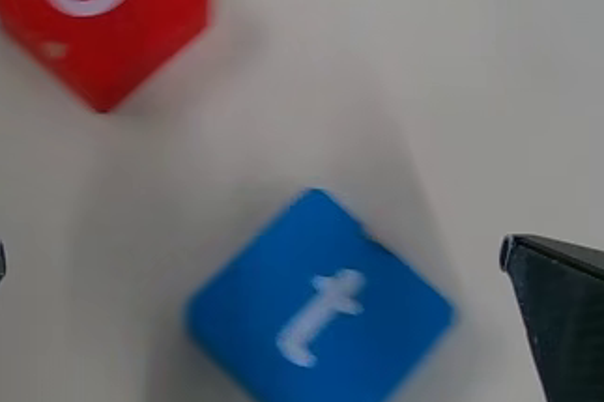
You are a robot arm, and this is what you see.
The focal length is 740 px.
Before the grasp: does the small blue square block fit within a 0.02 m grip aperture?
nope
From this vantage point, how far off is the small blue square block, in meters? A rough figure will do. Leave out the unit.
0.12
